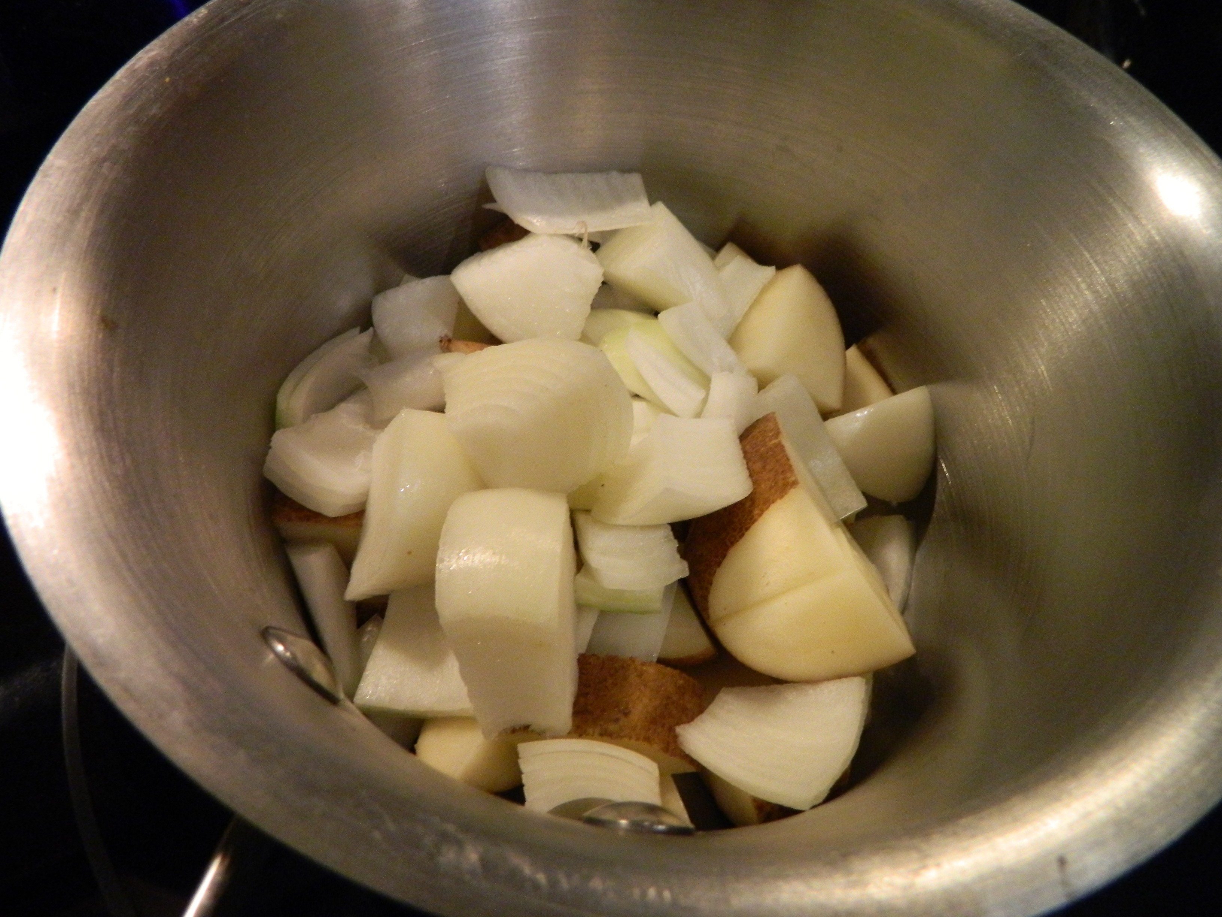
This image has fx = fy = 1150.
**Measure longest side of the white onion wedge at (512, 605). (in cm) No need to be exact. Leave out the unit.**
4

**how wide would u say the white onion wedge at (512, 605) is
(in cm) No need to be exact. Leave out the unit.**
2

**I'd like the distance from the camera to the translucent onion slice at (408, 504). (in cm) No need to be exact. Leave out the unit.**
21

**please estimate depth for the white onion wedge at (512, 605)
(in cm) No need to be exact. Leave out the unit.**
19

